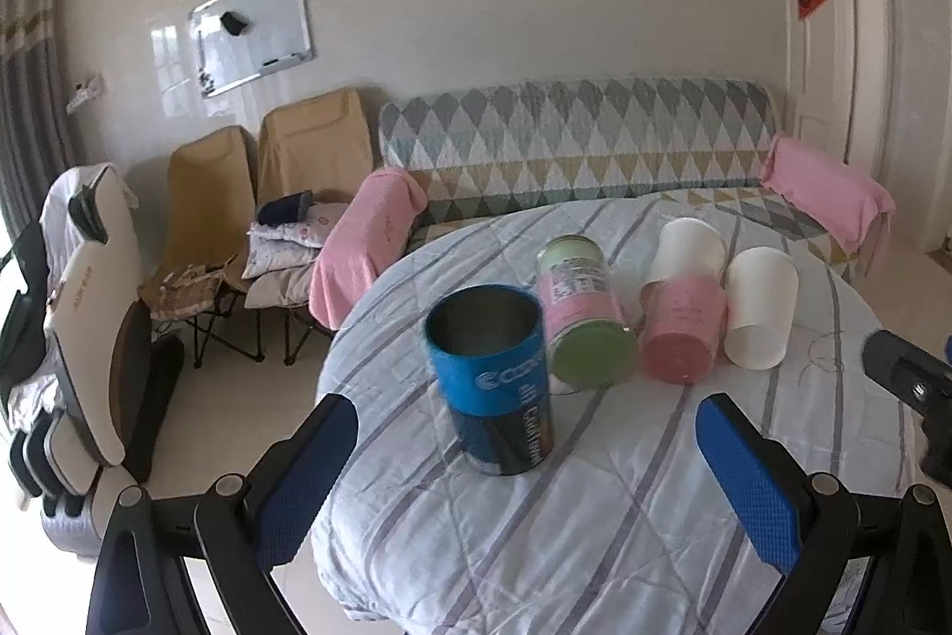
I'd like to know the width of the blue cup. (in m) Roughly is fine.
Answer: About 0.06 metres.
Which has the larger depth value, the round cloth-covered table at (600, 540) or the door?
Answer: The door is the farther one.
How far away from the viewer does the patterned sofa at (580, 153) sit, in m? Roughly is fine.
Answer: Its depth is about 1.39 metres.
